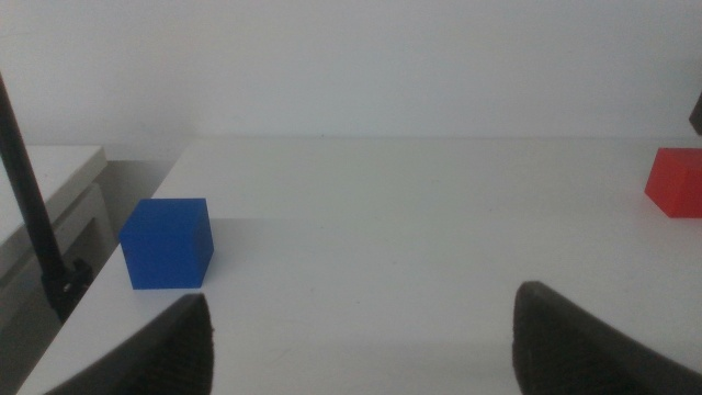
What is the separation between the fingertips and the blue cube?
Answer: Roughly 28.0 centimetres
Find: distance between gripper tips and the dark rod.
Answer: Roughly 42.3 centimetres
